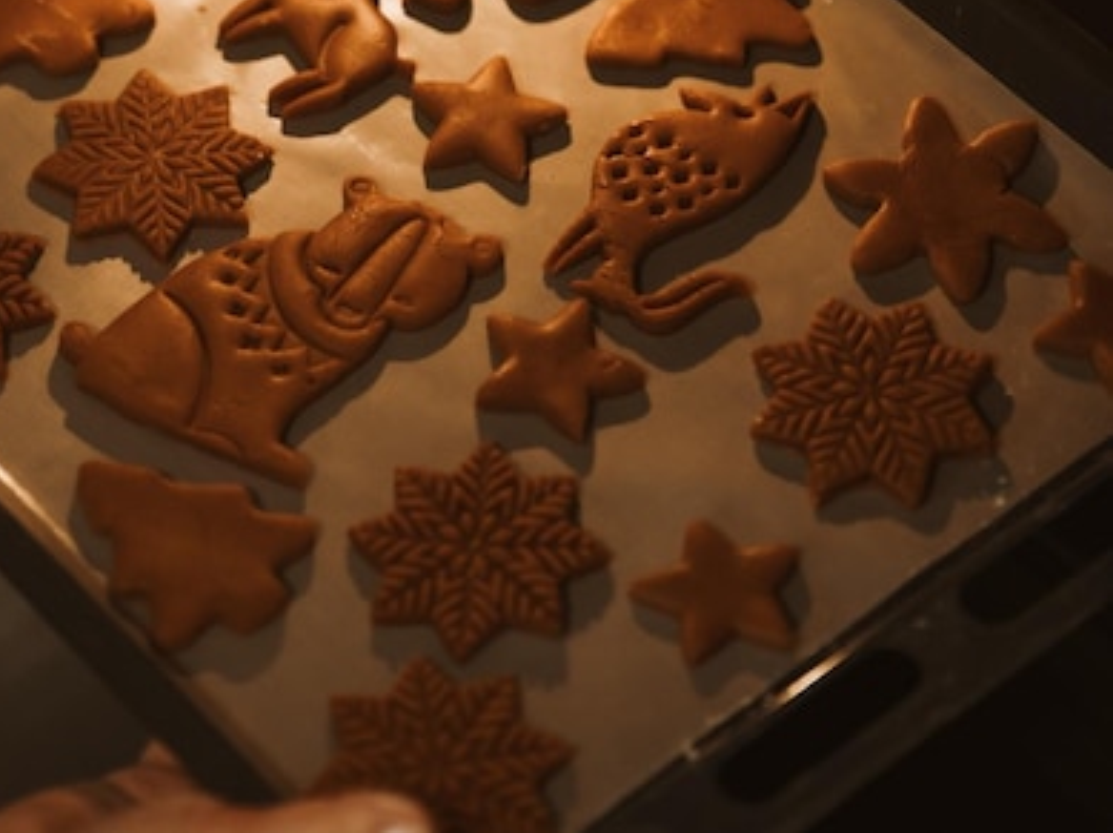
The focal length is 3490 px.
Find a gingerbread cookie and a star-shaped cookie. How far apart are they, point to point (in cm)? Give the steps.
Gingerbread cookie: pixel (276, 327), depth ≈ 89.6 cm
Star-shaped cookie: pixel (479, 551), depth ≈ 86.3 cm
Offset in the image plane ≈ 7.4 cm
Depth offset = 89.6 - 86.3 = 3.3 cm
Distance = sqrt(offset in the image plane^2 + depth offset^2) = sqrt(7.4^2 + 3.3^2) = 8.1 cm
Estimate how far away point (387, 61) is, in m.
0.93
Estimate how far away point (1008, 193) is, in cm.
88.2
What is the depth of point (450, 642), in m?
0.86
